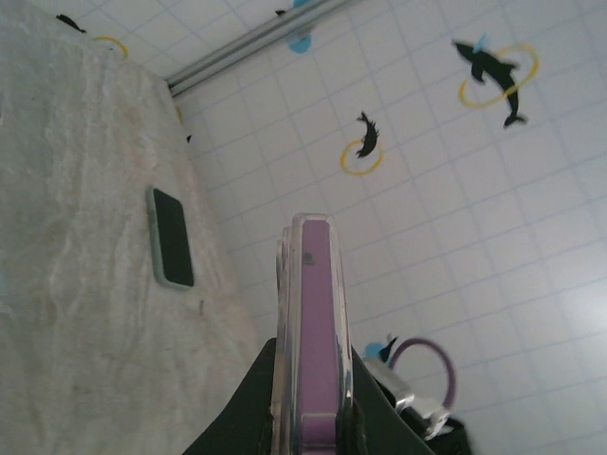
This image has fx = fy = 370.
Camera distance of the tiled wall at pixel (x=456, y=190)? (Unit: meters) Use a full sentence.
The camera sees the tiled wall at pixel (x=456, y=190) at a depth of 0.666 meters.
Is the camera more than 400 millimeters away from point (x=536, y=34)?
yes
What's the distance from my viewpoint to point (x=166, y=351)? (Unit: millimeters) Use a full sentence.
Seen from the camera, point (x=166, y=351) lies at a depth of 457 millimeters.
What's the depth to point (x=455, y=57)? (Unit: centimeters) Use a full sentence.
Seen from the camera, point (x=455, y=57) lies at a depth of 65.5 centimeters.
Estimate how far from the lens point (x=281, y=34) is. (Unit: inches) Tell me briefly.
Point (x=281, y=34) has a depth from the camera of 27.8 inches.
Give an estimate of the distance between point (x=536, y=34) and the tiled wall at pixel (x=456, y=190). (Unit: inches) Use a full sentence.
The segment joining point (x=536, y=34) and the tiled wall at pixel (x=456, y=190) has a length of 11.3 inches.
